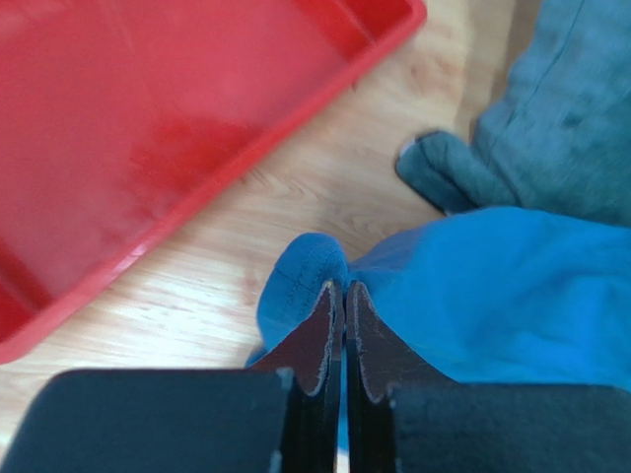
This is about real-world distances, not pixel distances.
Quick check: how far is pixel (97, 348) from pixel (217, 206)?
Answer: about 157 mm
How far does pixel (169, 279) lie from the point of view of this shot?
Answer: about 386 mm
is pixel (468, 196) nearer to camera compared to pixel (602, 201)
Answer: no
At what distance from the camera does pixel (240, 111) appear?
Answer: about 410 mm
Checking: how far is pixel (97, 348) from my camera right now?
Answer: about 370 mm
